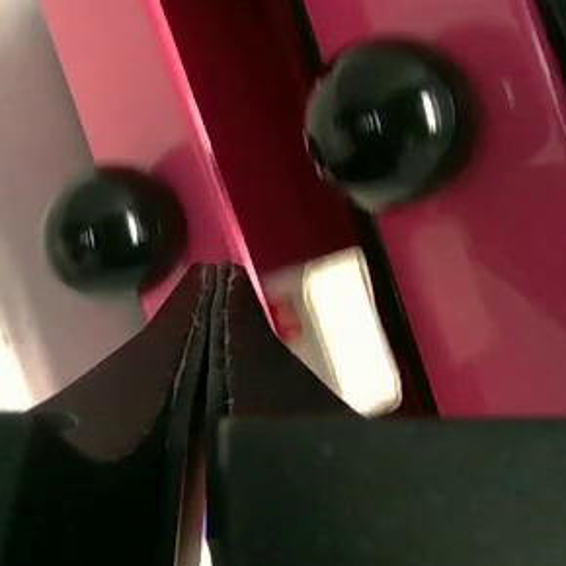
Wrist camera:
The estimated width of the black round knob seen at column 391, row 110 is 2.6 centimetres.
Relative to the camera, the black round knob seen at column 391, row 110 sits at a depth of 12.2 centimetres.
